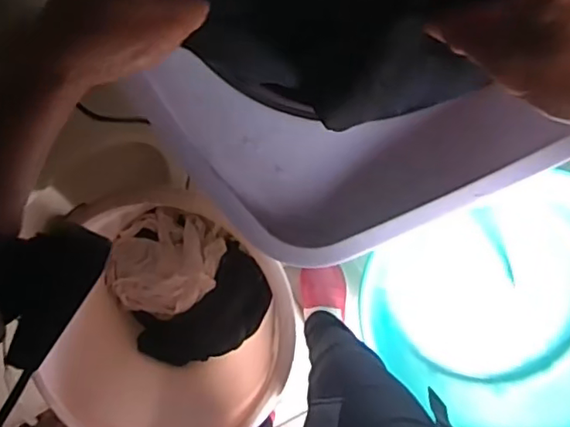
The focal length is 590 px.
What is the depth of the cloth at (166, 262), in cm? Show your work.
Edges: (182, 210), (152, 315)
True size ≈ 19.2 cm
Size in pixels = √((182 - 152)² + (315 - 210)²) = 109 px
Depth = focal length × true size / size in pixels = 590 × 19.2 / 109 = 103.9 cm
